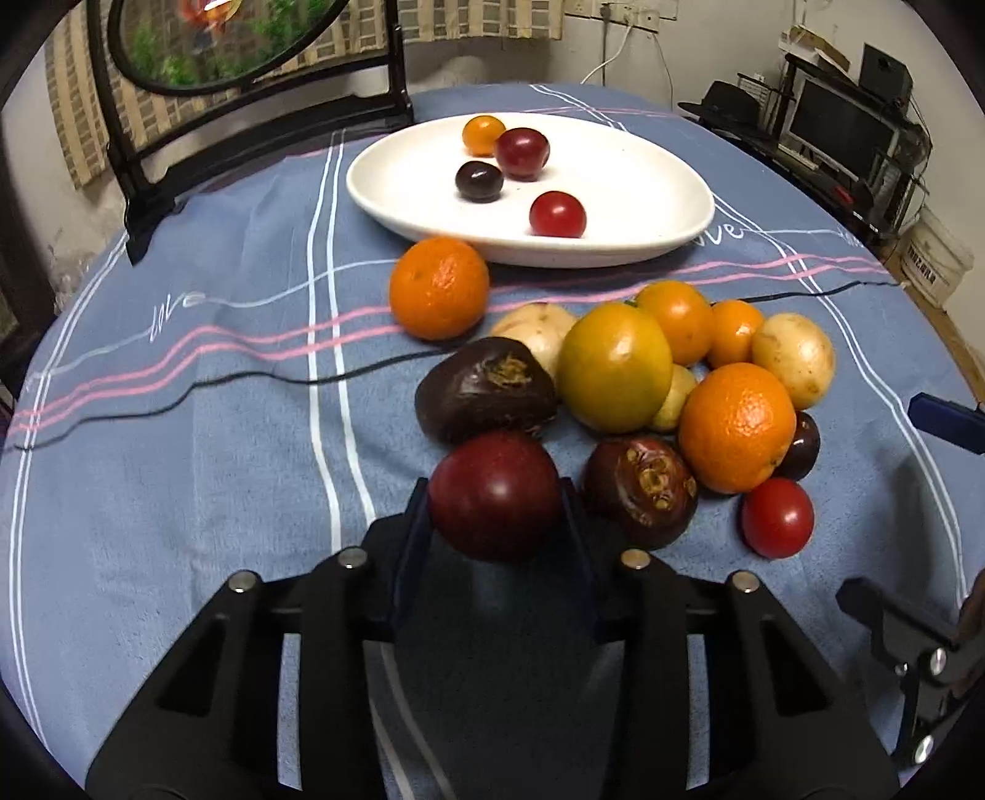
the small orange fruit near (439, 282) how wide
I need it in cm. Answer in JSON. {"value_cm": 4.2}
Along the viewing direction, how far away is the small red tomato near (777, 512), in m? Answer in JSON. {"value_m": 0.096}
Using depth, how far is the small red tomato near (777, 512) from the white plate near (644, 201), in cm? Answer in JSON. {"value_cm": 23.1}
